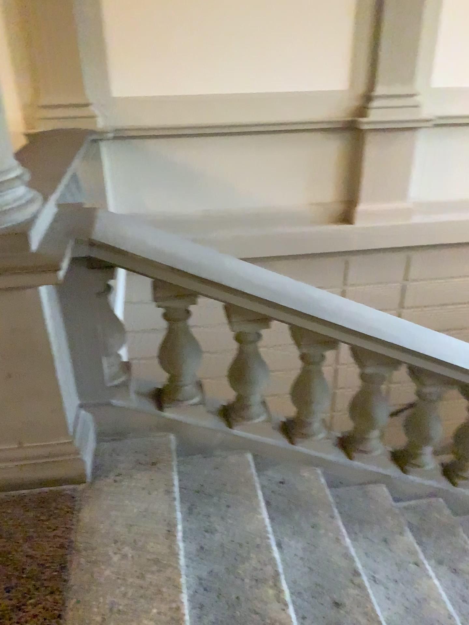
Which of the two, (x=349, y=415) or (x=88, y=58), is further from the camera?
(x=88, y=58)

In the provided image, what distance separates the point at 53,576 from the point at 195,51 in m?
3.71

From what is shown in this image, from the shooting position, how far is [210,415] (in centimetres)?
225

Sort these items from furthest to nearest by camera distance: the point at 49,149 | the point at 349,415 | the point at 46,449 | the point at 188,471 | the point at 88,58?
the point at 88,58 → the point at 49,149 → the point at 349,415 → the point at 188,471 → the point at 46,449

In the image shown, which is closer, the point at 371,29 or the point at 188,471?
the point at 188,471

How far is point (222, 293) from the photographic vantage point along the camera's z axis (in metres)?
1.92

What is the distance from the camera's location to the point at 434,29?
4.20m

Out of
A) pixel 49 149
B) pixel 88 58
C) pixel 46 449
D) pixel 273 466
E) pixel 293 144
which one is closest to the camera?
pixel 46 449

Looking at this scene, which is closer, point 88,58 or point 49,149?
point 49,149

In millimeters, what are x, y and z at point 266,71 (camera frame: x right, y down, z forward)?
(264, -1889, 4160)

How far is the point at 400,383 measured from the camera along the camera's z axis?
2.44m

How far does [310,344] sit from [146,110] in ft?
9.16

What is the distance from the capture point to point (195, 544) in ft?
6.17

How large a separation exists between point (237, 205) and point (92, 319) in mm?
2835

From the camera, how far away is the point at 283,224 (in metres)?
4.63

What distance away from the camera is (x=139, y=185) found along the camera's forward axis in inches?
173

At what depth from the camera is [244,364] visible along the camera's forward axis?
2.18 meters

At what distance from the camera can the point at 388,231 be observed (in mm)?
4676

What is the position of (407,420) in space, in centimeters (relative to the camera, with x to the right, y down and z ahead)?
(85, 56, 253)

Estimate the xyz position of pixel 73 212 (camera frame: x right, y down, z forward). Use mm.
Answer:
(-585, -341, 1889)

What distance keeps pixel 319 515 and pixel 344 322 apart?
32.8 inches

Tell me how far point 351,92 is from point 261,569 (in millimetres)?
3788

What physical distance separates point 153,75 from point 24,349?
3.03m
